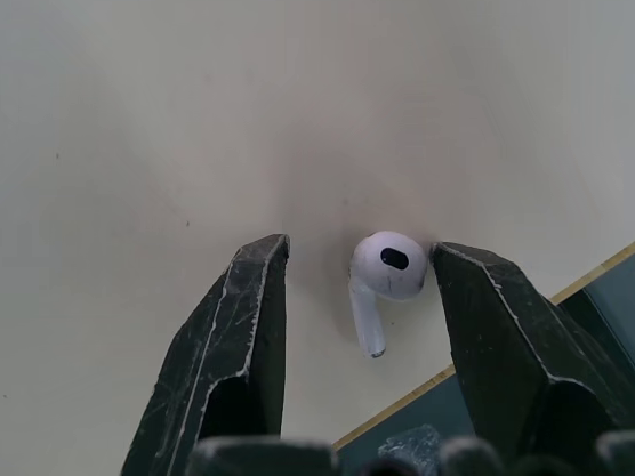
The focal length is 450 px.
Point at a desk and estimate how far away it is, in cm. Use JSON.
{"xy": [138, 99], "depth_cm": 10.3}
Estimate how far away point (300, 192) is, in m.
0.107
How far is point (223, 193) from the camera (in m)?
0.107
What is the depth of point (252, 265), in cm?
7.8
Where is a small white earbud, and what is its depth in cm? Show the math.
Pixel: (387, 266)
Edge pixels: (355, 323), (407, 236)
Apparent span = √((407 - 355)² + (323 - 236)²) = 101 px
Actual span ≈ 2.3 cm
Distance = focal length × actual span / apparent span = 450 × 2.3 / 101 = 10.2 cm
